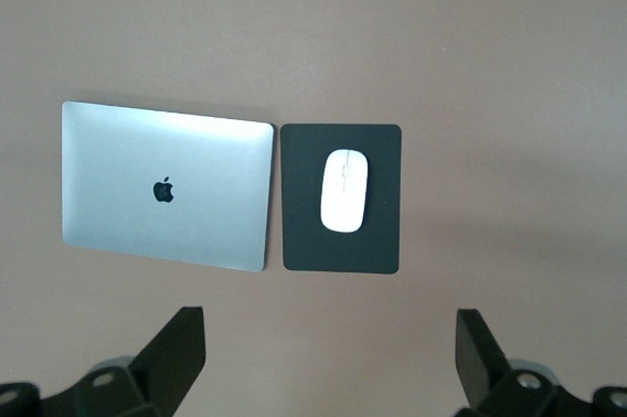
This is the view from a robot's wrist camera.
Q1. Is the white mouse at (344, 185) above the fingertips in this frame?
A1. Yes.

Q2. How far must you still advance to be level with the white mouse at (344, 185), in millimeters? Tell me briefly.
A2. The approach depth from the fingertips to the white mouse at (344, 185) is about 403 millimeters.

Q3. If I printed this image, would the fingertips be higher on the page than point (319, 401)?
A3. Yes.

